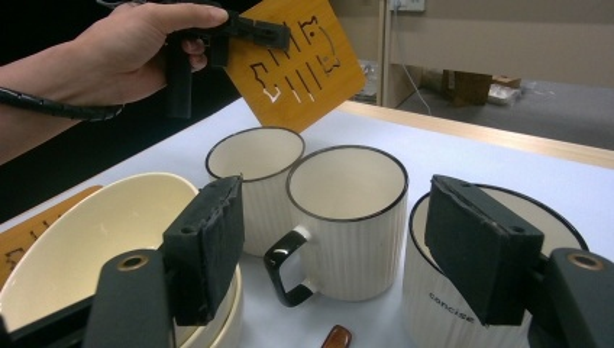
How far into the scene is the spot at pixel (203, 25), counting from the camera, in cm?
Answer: 28.4 cm.
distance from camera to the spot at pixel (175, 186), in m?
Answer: 0.200 m.
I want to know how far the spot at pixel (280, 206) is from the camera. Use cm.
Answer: 25.7 cm.
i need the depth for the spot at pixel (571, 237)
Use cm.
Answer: 16.9 cm.
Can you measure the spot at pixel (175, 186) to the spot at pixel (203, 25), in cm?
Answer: 16.7 cm.
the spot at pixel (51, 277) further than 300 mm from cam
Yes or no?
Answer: No.
